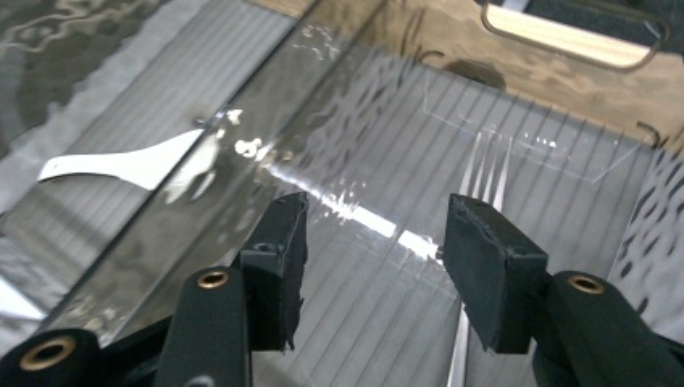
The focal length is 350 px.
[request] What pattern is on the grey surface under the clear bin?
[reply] parallel lines or ridges
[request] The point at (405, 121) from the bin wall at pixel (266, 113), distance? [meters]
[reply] 0.097 m.
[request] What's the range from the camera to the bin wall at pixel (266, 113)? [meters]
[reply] 0.156 m.
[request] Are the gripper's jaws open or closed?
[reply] open
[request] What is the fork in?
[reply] a clear plastic bin
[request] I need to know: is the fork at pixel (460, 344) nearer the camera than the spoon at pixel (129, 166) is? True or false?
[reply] True.
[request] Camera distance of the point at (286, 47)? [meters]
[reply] 0.154 m.
